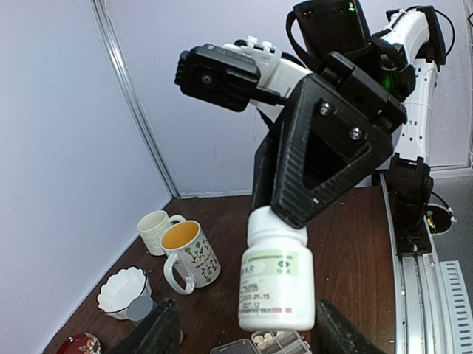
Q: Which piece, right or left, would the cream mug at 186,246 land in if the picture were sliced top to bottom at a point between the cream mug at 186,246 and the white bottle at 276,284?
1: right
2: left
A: 2
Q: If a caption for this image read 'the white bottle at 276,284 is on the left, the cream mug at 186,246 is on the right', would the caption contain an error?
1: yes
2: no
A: 1
